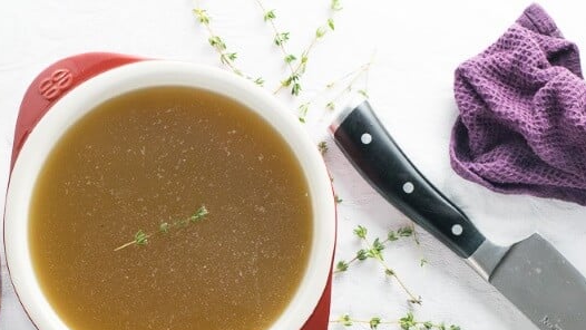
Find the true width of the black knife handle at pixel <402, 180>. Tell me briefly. About 0.028 m, judging by the image.
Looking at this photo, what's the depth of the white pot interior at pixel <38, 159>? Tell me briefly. 0.773 m, roughly.
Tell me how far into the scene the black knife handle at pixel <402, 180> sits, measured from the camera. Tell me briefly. About 0.909 m.
